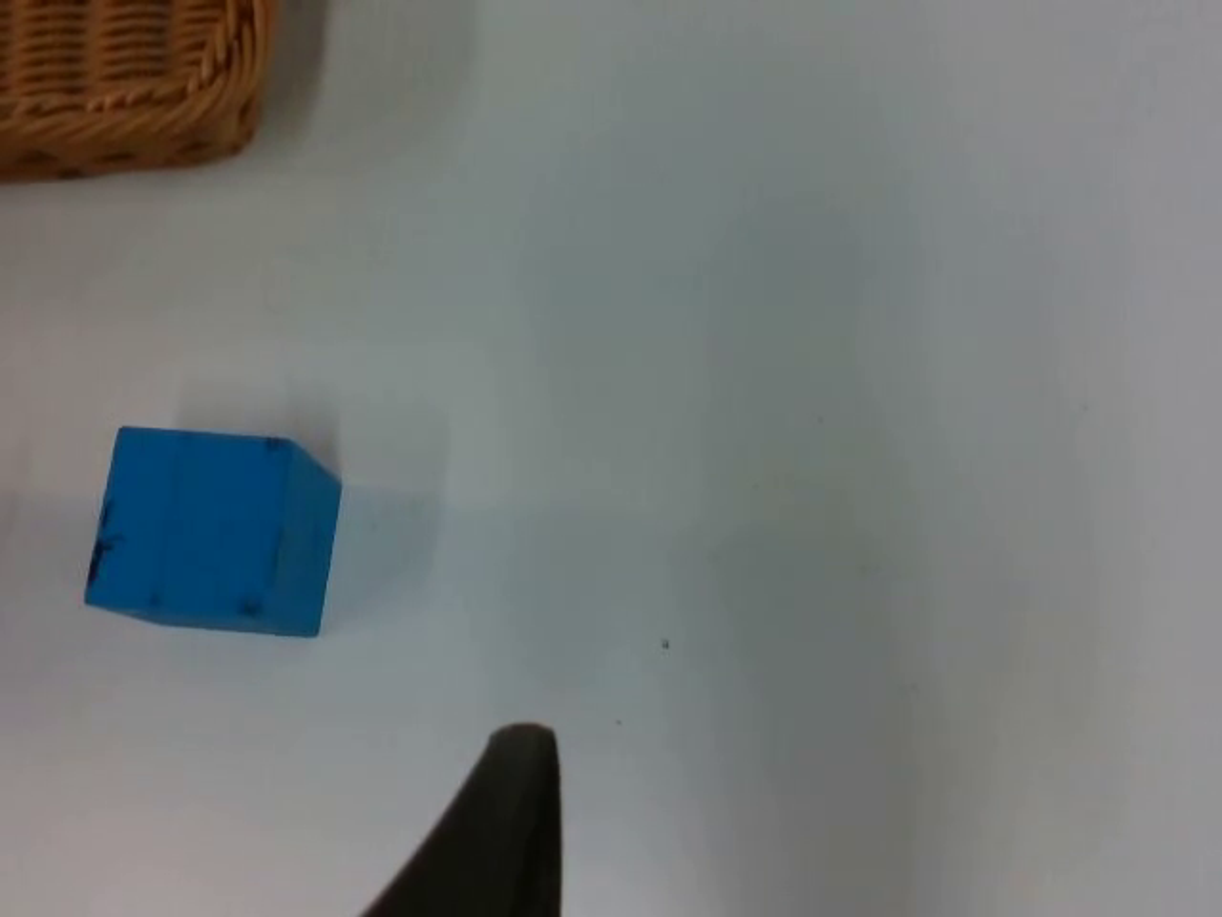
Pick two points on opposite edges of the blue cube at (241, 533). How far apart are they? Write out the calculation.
Physical size ≈ 6.6 cm
Opposite edges: (100, 516), (333, 545)
Apparent size = √((333 − 100)² + (545 − 516)²) = 235 px
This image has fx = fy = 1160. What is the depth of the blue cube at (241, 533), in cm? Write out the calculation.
Depth = focal length × physical size ÷ apparent size = 1160 × 6.6 ÷ 235 = 32.6 cm
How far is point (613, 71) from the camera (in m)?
0.394
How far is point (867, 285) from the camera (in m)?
0.371
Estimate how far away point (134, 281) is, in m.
0.384
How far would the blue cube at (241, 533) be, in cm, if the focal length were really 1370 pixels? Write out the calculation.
Depth = focal length × physical size ÷ apparent size = 1370 × 6.6 ÷ 235 = 38.5 cm
